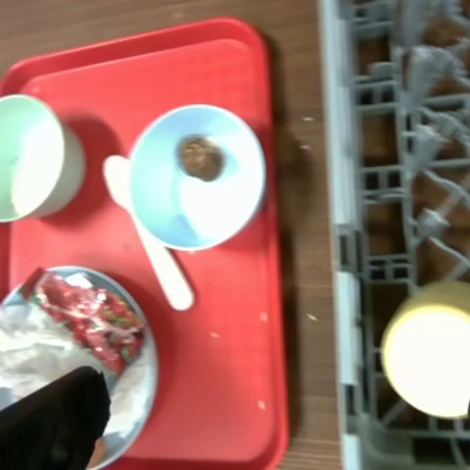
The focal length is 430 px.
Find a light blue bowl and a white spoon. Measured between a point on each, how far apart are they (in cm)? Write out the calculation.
Light blue bowl: at (195, 210), depth ~ 38.4 cm
White spoon: at (116, 163), depth ~ 39.9 cm
Offset in the image plane ~ 9.0 cm
Depth offset = 39.9 - 38.4 = 1.5 cm
Total distance = sqrt(offset in the image plane**2 + depth offset**2) = sqrt(9.0**2 + 1.5**2) = 9.1 cm
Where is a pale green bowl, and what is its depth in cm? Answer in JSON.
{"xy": [18, 129], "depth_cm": 41.6}
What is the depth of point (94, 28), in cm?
43.8
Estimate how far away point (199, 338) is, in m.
0.374
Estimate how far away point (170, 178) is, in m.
0.378
